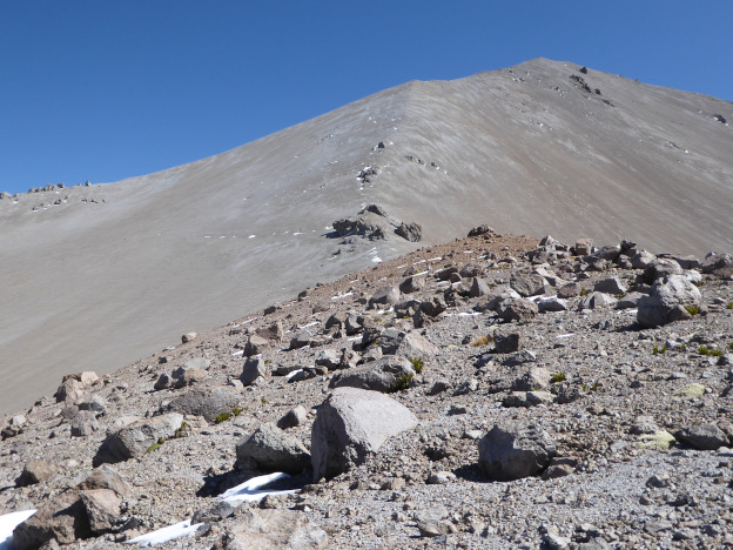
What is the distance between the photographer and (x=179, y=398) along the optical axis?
955 centimetres

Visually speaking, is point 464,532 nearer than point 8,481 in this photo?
Yes

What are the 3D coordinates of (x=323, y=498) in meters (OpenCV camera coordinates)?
(-0.38, 2.00, 5.56)

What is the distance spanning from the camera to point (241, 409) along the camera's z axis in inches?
372

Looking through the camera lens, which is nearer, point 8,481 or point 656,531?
point 656,531

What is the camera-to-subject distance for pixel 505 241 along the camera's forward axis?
2318 cm

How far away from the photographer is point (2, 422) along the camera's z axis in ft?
47.7

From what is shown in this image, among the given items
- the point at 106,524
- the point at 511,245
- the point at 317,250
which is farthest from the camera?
the point at 317,250

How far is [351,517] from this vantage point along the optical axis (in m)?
5.08

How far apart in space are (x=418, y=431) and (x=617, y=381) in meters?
2.48

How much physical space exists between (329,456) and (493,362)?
376 cm

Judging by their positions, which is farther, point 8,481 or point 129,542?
point 8,481

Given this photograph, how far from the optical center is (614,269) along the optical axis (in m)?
14.9

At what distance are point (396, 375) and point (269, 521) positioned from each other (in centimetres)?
404

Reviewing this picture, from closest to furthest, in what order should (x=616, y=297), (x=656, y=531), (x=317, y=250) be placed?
1. (x=656, y=531)
2. (x=616, y=297)
3. (x=317, y=250)

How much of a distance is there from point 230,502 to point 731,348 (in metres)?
6.18

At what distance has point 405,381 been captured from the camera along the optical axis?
868cm

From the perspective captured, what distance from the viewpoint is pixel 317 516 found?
5.19 meters

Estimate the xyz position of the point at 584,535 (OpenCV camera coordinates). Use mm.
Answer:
(1456, 1739, 4185)

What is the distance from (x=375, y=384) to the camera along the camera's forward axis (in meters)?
8.63

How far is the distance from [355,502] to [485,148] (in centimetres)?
5890

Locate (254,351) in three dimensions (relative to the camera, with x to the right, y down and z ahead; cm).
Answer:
(-253, 173, 1395)

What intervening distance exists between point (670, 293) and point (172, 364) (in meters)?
11.7
